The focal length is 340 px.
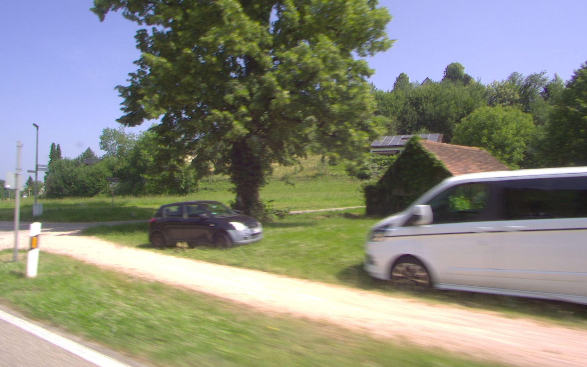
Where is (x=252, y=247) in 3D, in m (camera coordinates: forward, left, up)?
(9.67, 1.15, -1.73)

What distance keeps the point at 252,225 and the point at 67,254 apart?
4.97m

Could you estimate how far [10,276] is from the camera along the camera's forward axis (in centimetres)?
596

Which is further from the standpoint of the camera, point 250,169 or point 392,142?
point 392,142

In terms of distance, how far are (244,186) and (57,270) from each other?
1275 cm

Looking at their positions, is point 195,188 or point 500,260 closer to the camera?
point 500,260

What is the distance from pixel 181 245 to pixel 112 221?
14519mm

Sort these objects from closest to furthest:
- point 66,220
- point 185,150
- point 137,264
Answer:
point 137,264, point 185,150, point 66,220

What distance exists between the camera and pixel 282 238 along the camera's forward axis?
11.0 meters

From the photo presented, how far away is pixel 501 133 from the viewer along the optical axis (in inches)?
1965

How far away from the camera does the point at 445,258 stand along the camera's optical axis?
534 cm

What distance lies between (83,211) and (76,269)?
19.5m

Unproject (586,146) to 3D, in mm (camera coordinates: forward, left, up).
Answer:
(29663, -25045, 3047)

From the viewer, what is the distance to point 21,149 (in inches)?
295

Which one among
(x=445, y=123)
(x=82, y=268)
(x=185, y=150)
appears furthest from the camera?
(x=445, y=123)

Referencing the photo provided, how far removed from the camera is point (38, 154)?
76.5 ft

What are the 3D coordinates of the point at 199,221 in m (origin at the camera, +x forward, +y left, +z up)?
(10.24, 2.81, -1.10)

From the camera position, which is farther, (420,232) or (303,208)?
(303,208)

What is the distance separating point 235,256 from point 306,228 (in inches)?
138

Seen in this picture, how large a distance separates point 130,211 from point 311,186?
135ft

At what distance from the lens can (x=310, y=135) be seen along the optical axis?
13.6 m

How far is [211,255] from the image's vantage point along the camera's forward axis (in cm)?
886

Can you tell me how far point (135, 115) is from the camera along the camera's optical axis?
18191 millimetres
